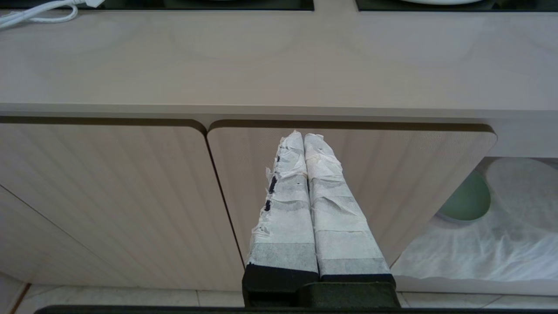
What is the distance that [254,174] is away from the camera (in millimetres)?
457

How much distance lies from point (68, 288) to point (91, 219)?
2.348 feet

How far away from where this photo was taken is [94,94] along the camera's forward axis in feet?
1.225

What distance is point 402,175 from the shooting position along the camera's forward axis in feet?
1.464

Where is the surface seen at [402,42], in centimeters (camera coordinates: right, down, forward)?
(19.4, -18.8, 45.0)

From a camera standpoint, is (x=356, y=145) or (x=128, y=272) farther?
(x=128, y=272)

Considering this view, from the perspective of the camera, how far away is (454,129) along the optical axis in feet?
1.224

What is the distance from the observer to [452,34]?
463 millimetres

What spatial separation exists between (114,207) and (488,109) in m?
0.643

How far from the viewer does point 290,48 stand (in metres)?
0.440

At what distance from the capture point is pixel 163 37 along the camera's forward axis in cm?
46.6

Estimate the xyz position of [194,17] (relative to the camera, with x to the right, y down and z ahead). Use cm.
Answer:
(-15.6, -25.7, 50.9)

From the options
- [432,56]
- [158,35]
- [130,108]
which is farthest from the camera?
[158,35]

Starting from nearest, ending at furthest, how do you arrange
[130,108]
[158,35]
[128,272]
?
1. [130,108]
2. [158,35]
3. [128,272]

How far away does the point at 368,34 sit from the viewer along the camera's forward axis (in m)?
0.465

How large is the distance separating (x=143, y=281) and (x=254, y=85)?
874 mm

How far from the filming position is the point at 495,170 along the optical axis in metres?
0.809

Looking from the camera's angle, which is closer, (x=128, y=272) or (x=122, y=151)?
(x=122, y=151)

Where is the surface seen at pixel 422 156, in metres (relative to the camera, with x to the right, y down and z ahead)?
(0.206, -0.005, 0.410)

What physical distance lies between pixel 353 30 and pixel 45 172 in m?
0.575

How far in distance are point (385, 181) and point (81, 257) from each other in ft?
2.812

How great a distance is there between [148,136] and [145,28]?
0.221 metres

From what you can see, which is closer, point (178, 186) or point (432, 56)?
point (432, 56)
